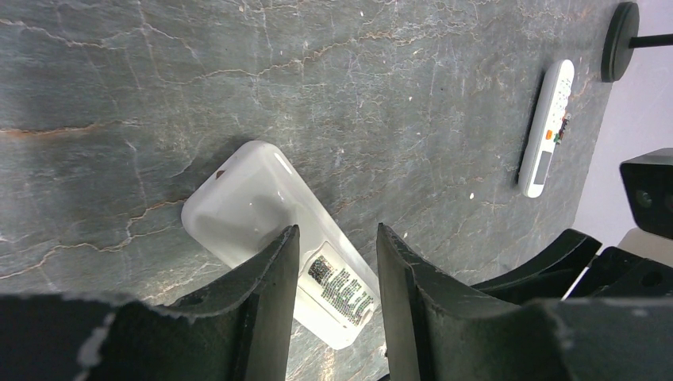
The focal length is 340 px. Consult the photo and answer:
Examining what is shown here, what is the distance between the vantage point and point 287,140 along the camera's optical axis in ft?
0.528

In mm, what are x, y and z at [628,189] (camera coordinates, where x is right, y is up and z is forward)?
(158, 1, 187)

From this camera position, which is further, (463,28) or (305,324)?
(463,28)

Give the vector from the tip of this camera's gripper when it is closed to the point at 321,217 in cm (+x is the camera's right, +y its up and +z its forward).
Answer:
(-0.8, 0.7, 1.2)

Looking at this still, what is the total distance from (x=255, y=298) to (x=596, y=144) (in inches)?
30.79

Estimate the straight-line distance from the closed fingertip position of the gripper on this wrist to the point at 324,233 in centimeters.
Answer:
1.5

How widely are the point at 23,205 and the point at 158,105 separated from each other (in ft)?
0.164

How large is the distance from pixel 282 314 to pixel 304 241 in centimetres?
5.2

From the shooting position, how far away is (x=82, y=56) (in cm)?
10.3

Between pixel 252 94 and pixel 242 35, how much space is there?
0.023m

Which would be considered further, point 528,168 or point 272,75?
point 528,168

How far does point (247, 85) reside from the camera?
0.462 feet

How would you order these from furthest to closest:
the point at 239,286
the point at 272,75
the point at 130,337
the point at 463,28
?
the point at 463,28 > the point at 272,75 > the point at 239,286 > the point at 130,337

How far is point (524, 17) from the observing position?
299 millimetres

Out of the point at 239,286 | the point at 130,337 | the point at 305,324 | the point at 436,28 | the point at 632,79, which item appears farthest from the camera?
the point at 632,79

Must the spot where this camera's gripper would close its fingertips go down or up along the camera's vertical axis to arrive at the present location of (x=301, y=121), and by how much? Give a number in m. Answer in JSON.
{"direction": "up", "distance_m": 0.053}

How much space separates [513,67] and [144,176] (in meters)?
0.312

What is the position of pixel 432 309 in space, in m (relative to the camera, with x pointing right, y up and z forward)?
(0.017, -0.022, 0.064)

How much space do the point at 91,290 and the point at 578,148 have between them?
0.639m

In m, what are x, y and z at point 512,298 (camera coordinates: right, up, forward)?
(0.093, -0.059, 0.186)

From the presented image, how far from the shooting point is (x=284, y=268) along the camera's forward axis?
0.109 m

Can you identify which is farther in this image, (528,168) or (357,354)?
(528,168)

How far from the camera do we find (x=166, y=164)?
4.99 inches

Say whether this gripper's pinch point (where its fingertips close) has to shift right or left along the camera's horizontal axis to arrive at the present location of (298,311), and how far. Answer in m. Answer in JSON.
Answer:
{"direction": "left", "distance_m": 0.019}

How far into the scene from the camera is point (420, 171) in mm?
244

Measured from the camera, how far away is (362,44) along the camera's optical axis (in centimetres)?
17.8

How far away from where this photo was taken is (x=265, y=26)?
140mm
